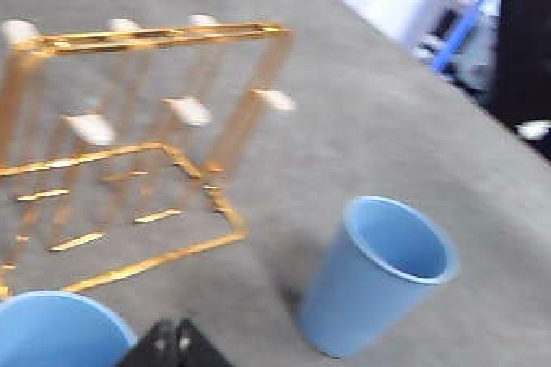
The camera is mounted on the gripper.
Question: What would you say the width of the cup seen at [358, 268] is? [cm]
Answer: 6.9 centimeters

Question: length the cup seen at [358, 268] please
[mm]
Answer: 126 millimeters

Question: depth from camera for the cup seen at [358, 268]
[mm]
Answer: 494 millimeters

